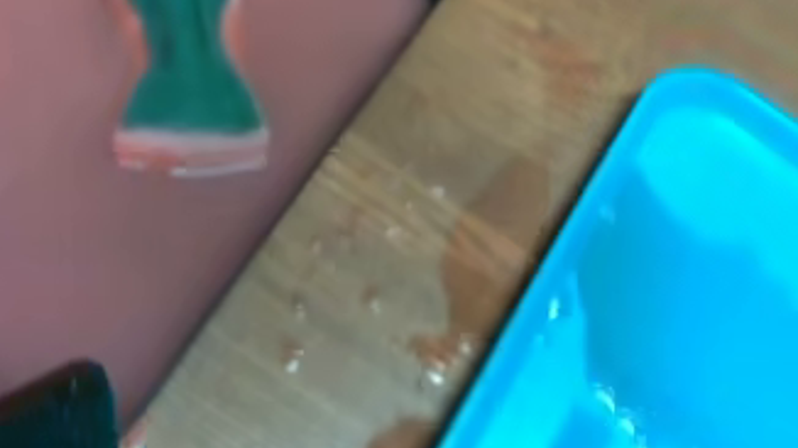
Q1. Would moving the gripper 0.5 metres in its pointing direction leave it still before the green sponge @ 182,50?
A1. Nope

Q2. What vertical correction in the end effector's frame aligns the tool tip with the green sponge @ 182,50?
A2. 0.033 metres down

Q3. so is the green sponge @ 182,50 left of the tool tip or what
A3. Yep

